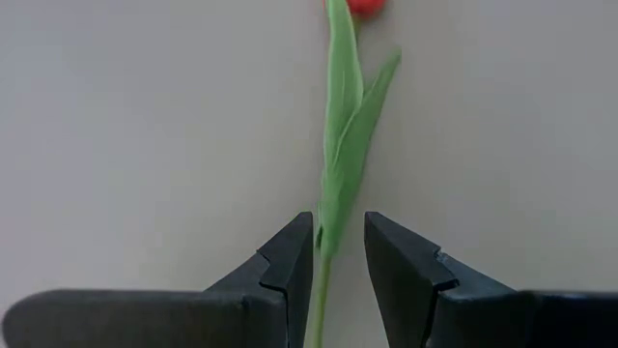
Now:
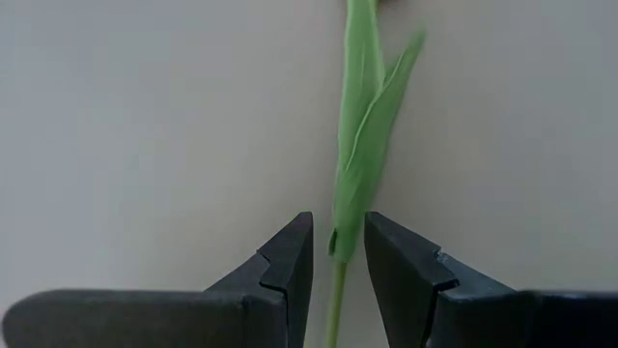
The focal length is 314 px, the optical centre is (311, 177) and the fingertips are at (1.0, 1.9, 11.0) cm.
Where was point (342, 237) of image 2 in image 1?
[327, 233]
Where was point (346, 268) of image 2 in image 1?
[330, 262]
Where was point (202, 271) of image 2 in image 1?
[207, 267]
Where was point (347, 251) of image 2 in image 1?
[331, 247]
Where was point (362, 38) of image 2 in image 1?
[345, 58]
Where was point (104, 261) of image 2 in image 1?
[116, 259]
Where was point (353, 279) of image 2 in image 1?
[339, 273]
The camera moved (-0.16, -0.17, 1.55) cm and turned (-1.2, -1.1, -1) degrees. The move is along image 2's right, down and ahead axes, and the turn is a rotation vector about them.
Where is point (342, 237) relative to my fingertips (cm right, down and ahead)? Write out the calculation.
In image 1: (327, 233)
Lens distortion: small, but there's too little parallax to triangulate reliably
Estimated depth: about 12.1 cm
Right of the camera = (x - centre x) * depth / focal length = (342 - 311) * 12.1 / 314 = 1.2 cm
Down from the camera = (y - centre y) * depth / focal length = (237 - 177) * 12.1 / 314 = 2.3 cm
Offset = (right, down, depth) - fingertips = (1.2, 2.3, 12.1) - (1.0, 1.9, 11.0) = (0.2, 0.4, 1.1) cm
Between the fingers? maybe
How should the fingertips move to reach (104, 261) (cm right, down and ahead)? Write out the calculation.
In image 1: (116, 259)
Lens distortion: small
Corrected for the turn = (116, 259) rotated by (1.2, 1.1, 1) degrees = (124, 248)
Parallax in x = 124 - 104 = 20 px
Pixels from centre = 124 - 311 = -187 px
Depth = (focal length * move right - pixels from centre * move ahead) / parallax = (314 * (-0.16) - (-187) * 1.55) / 20 = (-50.24 - (-289.85)) / 20 = 239.61 / 20 = 12.0 cm
Right of the camera = (x - centre x) * depth / focal length = (104 - 311) * 12.0 / 314 = -7.9 cm
Down from the camera = (y - centre y) * depth / focal length = (261 - 177) * 12.0 / 314 = 3.2 cm
Offset = (right, down, depth) - fingertips = (-7.9, 3.2, 12.0) - (1.0, 1.9, 11.0) = (-8.9, 1.3, 1.0) cm
Between the fingers? no
